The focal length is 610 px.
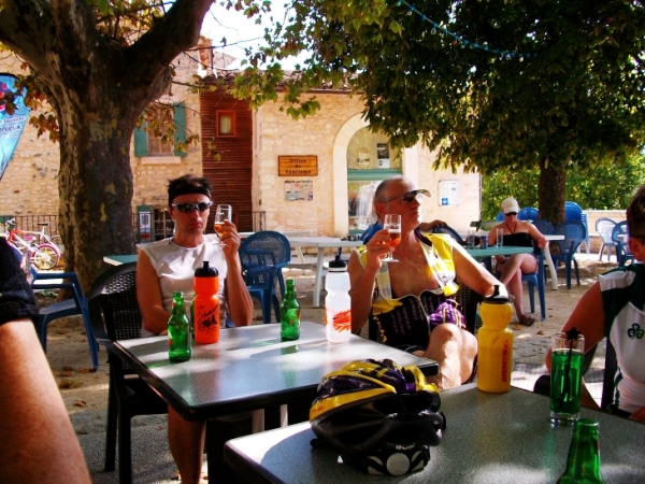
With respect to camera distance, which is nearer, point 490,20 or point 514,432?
point 514,432

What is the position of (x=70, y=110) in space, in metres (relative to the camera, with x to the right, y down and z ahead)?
(-2.89, -1.51, 7.01)

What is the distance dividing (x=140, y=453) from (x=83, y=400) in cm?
125

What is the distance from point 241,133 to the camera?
55.9 feet

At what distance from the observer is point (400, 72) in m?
9.79

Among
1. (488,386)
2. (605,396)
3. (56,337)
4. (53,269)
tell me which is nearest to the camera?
(488,386)

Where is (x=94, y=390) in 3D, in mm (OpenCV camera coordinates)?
(-1746, 1138, 4680)

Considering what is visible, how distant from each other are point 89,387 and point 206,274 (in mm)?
2997

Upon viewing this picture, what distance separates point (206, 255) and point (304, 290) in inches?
266

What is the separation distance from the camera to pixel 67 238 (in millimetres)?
7195

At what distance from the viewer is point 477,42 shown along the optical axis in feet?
32.6

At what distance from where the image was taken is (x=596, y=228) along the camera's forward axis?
16.8m

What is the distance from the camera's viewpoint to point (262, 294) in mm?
6477

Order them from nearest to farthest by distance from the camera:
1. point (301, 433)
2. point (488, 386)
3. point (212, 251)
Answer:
point (301, 433), point (488, 386), point (212, 251)

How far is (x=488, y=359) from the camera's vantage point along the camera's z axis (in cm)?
179

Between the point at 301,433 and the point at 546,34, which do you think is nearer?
the point at 301,433

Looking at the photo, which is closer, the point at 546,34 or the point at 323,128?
the point at 546,34

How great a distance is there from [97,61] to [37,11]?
767mm

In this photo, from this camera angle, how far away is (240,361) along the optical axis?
2.14 metres

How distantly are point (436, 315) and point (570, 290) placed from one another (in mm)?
7370

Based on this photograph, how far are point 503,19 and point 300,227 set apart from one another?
758 cm

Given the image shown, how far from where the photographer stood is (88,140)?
6.98 meters

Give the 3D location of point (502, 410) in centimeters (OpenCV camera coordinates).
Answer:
(48, 45, 163)
